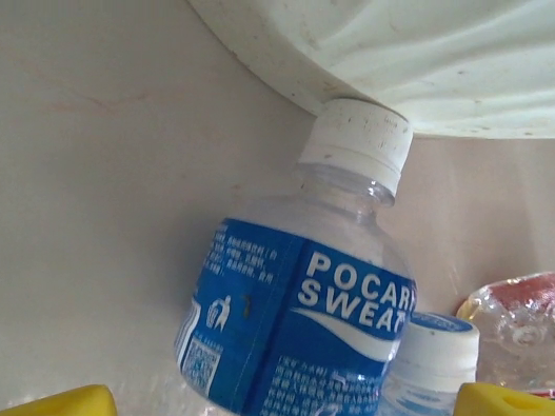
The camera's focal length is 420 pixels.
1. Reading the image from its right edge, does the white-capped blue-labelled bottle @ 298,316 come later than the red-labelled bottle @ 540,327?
yes
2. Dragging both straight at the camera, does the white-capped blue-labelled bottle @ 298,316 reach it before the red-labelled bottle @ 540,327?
yes
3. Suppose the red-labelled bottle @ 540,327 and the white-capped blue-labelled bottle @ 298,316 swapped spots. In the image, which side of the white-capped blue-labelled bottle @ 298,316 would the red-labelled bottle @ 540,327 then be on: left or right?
left
